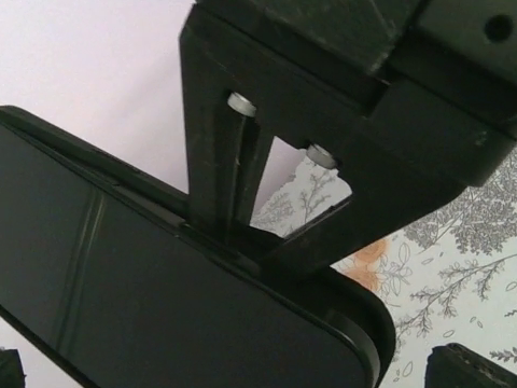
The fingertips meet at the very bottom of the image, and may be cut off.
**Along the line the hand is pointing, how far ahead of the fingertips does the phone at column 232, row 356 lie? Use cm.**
2.9

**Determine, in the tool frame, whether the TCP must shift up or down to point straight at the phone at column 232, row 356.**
down

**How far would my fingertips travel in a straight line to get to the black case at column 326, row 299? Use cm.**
3.7

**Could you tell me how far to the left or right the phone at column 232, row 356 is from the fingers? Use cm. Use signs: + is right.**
0.3

